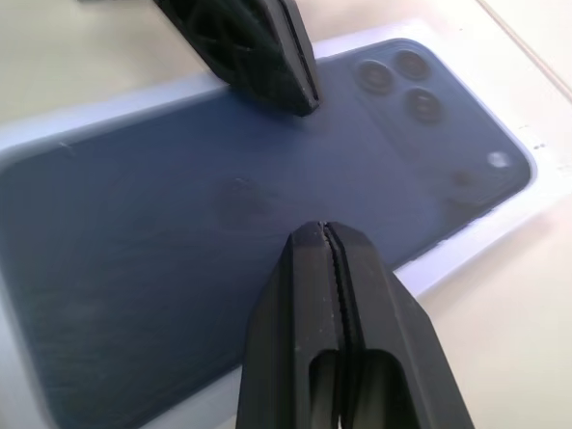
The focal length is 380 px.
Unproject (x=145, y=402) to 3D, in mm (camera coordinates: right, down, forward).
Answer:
(-29, 38, 77)

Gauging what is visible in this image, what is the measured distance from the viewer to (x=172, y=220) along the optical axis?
96mm

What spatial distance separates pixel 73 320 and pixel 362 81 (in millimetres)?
114

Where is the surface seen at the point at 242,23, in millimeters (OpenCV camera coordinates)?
(-12, -53, 105)

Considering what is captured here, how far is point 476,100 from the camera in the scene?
0.468 feet

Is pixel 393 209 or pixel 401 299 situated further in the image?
pixel 393 209

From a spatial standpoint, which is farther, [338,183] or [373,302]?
[338,183]

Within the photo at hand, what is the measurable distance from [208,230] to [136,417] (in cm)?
4.3

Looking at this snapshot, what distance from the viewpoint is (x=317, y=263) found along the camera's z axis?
0.238 ft

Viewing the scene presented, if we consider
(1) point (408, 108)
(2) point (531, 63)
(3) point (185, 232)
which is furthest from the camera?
(2) point (531, 63)

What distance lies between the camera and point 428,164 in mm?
124

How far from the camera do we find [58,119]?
104 millimetres

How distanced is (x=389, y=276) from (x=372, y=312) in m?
0.011

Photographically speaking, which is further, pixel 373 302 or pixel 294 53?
pixel 294 53

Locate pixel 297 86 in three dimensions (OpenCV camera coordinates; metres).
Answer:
(0.003, -0.038, 0.111)

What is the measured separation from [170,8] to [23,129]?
54 mm

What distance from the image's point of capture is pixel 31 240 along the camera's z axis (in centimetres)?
8.6

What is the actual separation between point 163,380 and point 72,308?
25 mm

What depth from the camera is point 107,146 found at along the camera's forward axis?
102mm

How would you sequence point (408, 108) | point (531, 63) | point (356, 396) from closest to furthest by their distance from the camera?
1. point (356, 396)
2. point (408, 108)
3. point (531, 63)

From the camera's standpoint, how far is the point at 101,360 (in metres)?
0.079

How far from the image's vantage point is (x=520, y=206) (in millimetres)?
125
